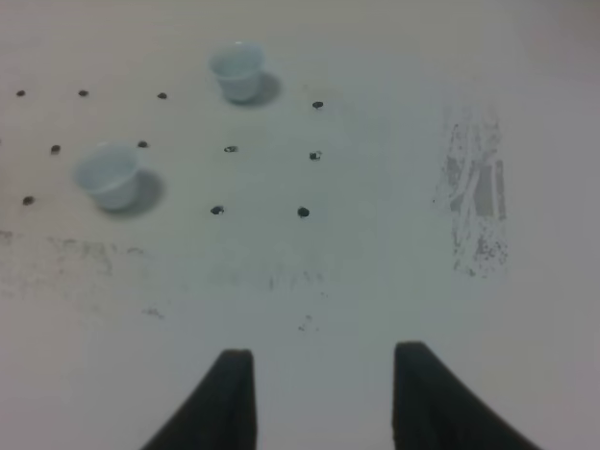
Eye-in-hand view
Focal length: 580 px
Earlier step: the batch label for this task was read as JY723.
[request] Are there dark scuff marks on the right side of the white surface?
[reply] Yes, there are dark scuff marks on the right side of the surface.
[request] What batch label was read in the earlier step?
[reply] JY723
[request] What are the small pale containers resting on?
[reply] A white, marked surface
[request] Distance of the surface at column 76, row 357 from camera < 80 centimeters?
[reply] Yes
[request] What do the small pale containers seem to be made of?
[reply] They seem to be made of plastic.
